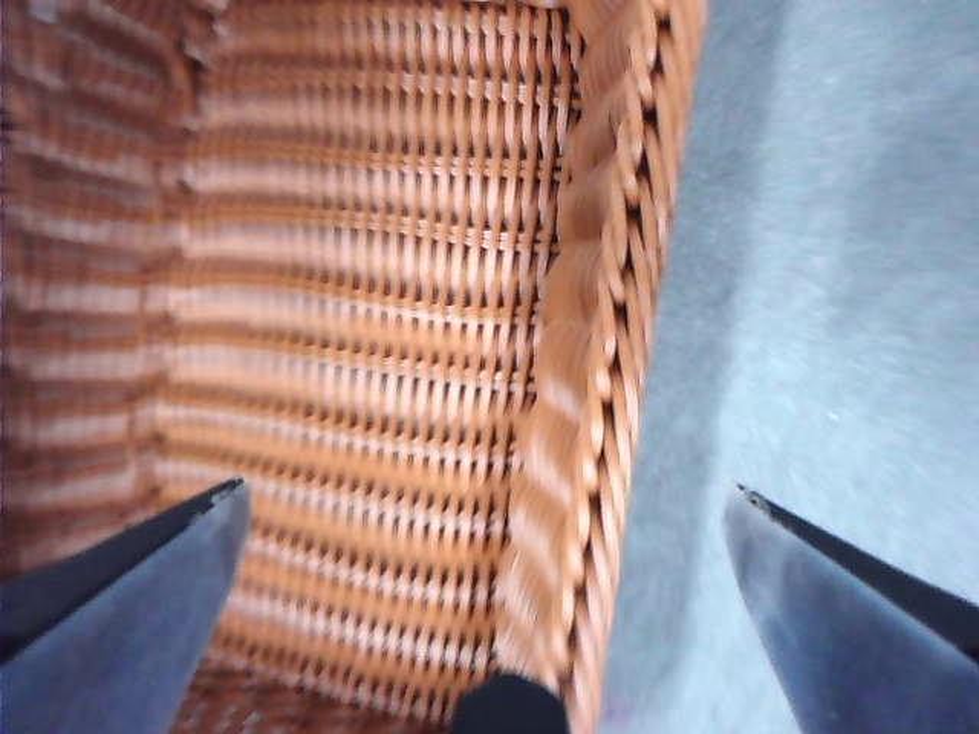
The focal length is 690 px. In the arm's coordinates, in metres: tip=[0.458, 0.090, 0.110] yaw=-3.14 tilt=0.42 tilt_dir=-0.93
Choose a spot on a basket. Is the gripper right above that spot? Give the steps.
Basket: at (334, 253)
Spot straight below the gripper: (545, 459)
Offset right in the picture ≈ -0.076 m
Offset up in the picture ≈ 0.058 m
Picture right, in the arm's axes = (cos(yaw), sin(yaw)) = (cos(-3.14), sin(-3.14)) = (-1.000, -0.002)
Picture up, in the arm's axes = (-sin(yaw), cos(yaw)) = (0.002, -1.000)
Move = offset right × picture right + offset up × picture up = -0.076 × (-1.000, -0.002) + 0.058 × (0.002, -1.000) = (0.076, -0.058) m
Target = tip + move = (0.458, 0.090) + (0.076, -0.058) = (0.534, 0.032) m
Length of the move = √(0.076² + (-0.058)²) = 0.096 m
Lined up (within 0.02 m)? 0.096 ≥ 0.02, so no
